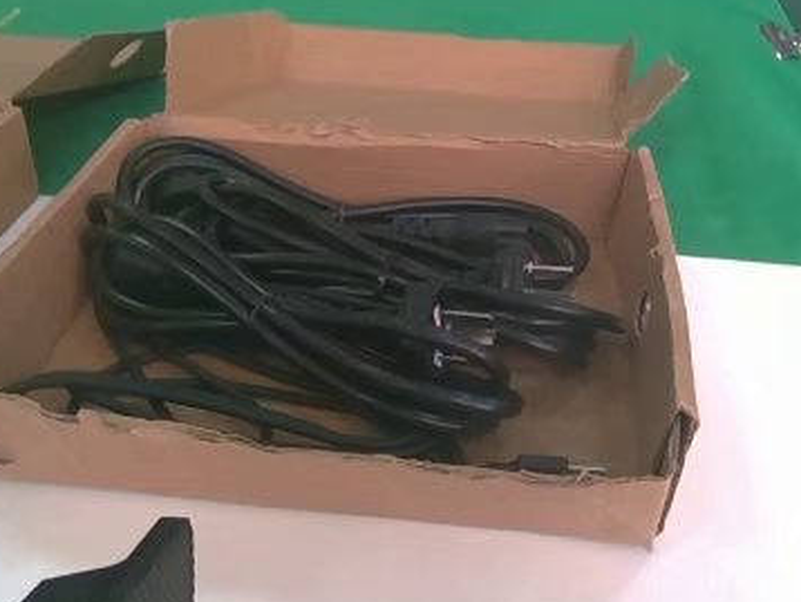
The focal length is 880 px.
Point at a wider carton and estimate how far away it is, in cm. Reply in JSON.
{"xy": [363, 151], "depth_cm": 43.0}
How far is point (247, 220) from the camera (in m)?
0.380
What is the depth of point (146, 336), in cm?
35.3
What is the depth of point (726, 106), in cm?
58.5
